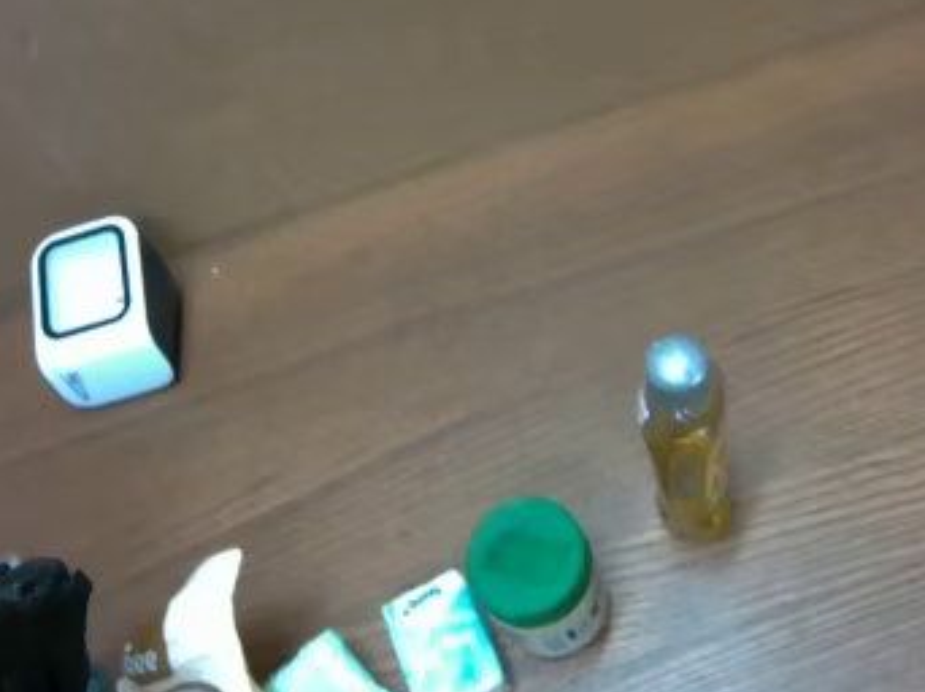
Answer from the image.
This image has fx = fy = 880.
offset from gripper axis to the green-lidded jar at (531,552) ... 1.2 cm to the left, then 25.0 cm down
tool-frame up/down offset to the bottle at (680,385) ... 14.4 cm down
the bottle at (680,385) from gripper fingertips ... 32.9 cm
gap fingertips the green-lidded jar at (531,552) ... 38.6 cm
